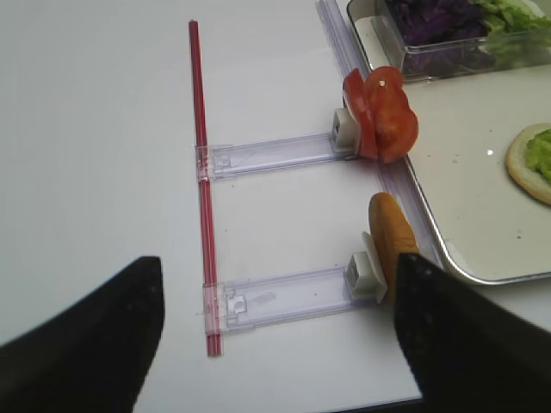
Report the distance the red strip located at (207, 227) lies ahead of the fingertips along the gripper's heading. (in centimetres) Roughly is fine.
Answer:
Roughly 21 cm.
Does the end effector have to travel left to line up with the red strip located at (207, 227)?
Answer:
Yes
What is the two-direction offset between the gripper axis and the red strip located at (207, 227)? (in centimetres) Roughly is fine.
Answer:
Left by 6 cm and down by 9 cm.
